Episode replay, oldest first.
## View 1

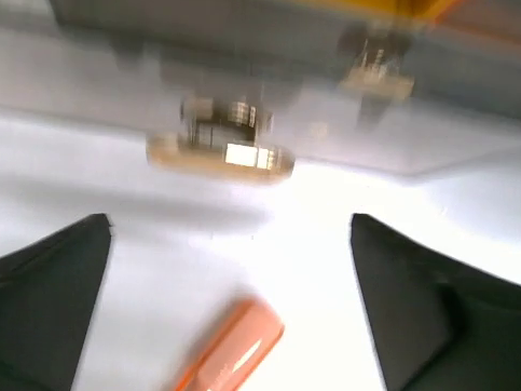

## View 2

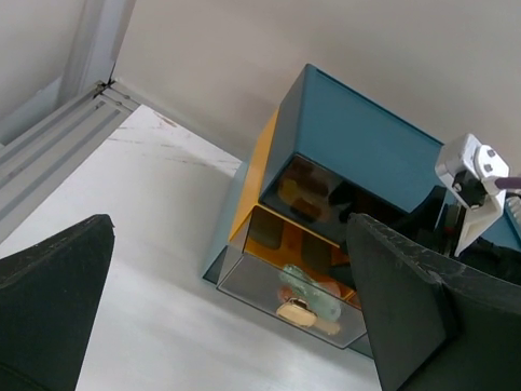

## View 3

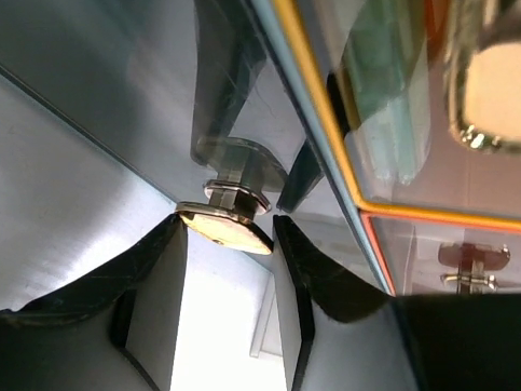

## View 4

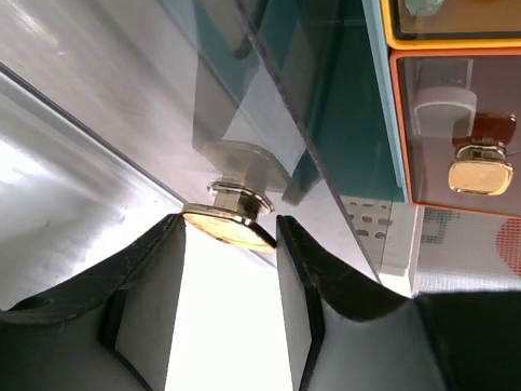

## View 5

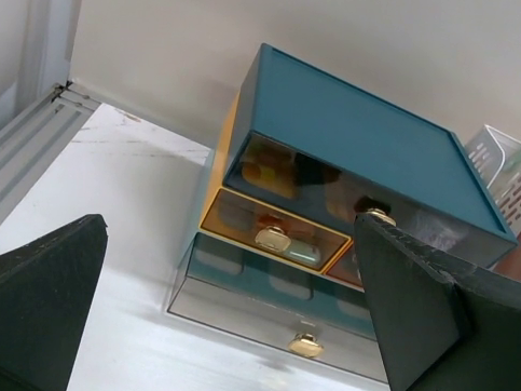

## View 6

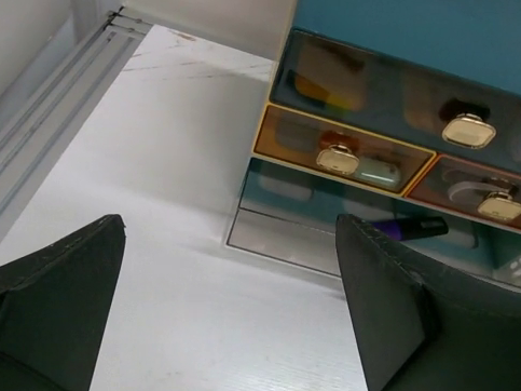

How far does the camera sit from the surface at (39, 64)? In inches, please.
25.9
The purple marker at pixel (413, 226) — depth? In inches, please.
19.9
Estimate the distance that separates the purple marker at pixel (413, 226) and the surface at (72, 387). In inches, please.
18.1
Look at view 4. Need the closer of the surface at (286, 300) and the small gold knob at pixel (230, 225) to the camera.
surface at (286, 300)
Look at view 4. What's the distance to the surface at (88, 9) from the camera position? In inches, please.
5.1
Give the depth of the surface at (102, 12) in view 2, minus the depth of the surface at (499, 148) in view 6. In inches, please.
13.1
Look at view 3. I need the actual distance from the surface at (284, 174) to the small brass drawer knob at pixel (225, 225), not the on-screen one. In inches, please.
1.2
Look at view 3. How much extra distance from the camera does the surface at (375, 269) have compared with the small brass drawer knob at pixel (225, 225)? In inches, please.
2.5
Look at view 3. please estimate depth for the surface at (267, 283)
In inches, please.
11.7
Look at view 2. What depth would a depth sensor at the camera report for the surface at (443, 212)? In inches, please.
13.5
